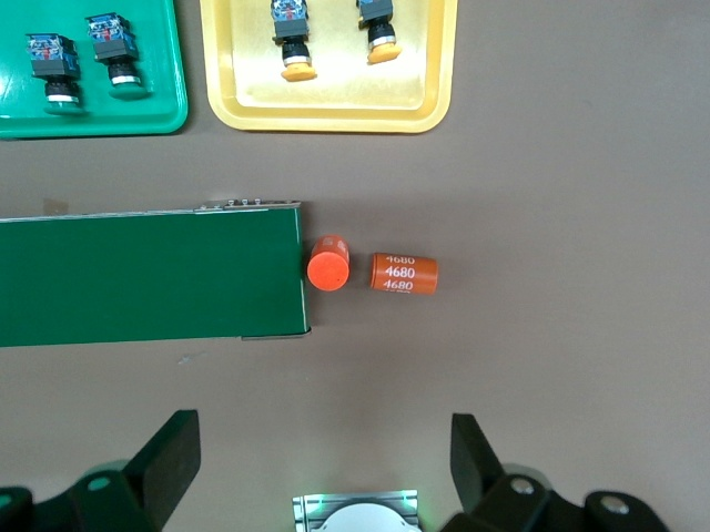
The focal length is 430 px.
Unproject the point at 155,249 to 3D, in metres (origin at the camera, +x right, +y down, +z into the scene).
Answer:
(-0.223, -0.020, 0.472)

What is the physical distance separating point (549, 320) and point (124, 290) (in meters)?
0.543

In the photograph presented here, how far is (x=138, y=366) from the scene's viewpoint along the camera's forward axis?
598mm

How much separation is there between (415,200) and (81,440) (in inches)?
23.70

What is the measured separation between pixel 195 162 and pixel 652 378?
0.699 m

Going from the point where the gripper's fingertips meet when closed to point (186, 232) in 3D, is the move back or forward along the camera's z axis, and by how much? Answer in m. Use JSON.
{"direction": "forward", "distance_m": 0.304}

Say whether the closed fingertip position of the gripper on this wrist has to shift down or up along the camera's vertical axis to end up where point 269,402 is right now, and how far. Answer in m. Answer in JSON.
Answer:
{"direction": "down", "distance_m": 0.136}

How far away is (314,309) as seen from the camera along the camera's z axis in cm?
57.8

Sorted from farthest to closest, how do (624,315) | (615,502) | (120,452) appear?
1. (120,452)
2. (624,315)
3. (615,502)

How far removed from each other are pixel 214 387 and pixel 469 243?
16.05 inches

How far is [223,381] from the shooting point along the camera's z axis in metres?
0.609

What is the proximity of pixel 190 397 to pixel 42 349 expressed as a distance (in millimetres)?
209

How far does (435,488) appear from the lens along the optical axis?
679 mm

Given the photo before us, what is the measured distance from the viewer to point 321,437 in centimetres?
64.2

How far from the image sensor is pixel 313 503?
68.3cm

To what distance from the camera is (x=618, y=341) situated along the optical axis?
23.76 inches

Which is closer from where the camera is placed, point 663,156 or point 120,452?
point 663,156

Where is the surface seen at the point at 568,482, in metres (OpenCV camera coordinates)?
(0.338, 0.345, 0.682)

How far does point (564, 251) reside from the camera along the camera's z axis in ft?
1.835

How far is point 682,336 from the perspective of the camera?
23.73 inches

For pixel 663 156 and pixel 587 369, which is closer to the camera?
pixel 663 156

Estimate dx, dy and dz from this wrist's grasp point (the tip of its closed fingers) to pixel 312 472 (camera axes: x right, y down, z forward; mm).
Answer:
(-60, 259, 499)

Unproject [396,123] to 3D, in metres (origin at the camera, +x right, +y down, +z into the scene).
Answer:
(0.044, -0.164, 0.485)

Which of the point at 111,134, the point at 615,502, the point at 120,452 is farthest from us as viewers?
the point at 120,452

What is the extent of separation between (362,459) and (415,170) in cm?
44.0

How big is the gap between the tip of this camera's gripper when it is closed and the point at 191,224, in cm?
36.3

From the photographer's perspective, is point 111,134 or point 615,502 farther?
point 111,134
